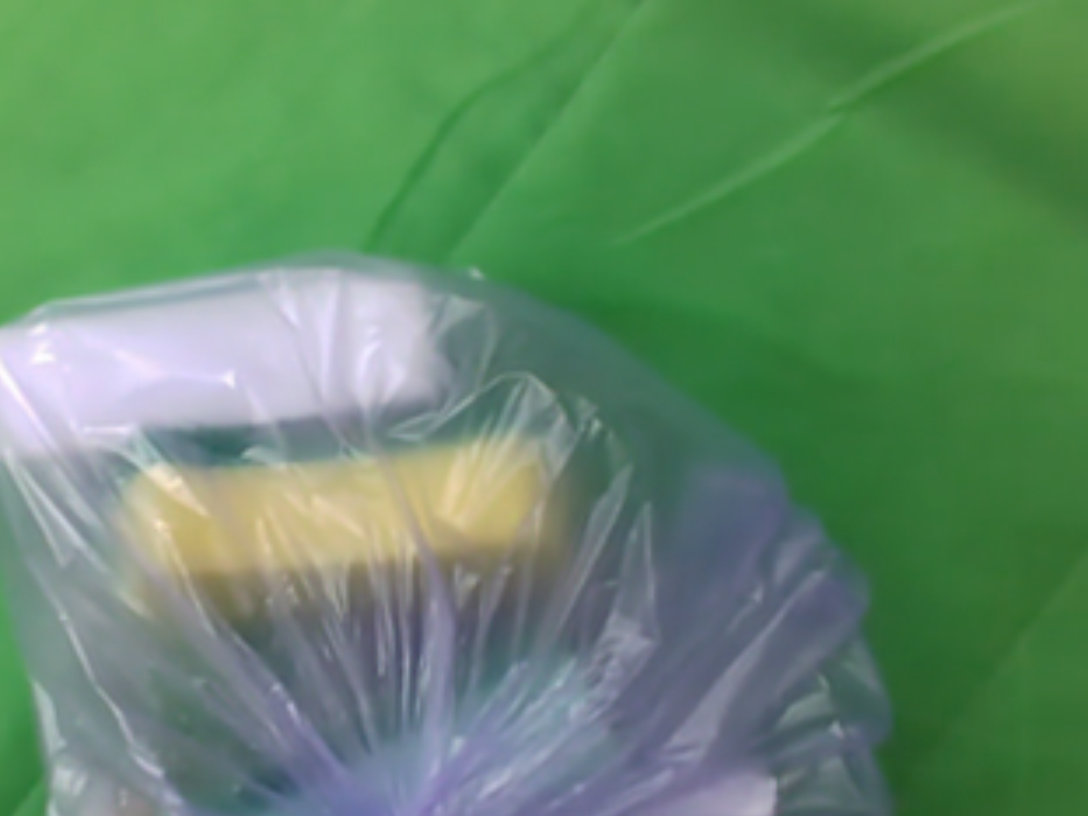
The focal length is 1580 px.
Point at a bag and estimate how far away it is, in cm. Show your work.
Pixel: (439, 600)
Opposite edges: (11, 607), (873, 669)
Span in the image = √((873 - 11)² + (669 - 607)²) = 864 px
Physical span ≈ 18.7 cm
Distance = focal length · physical span / span in the image = 1580 · 18.7 / 864 = 34.2 cm
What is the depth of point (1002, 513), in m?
0.415
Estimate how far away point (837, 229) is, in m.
0.414
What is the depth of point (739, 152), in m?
0.413
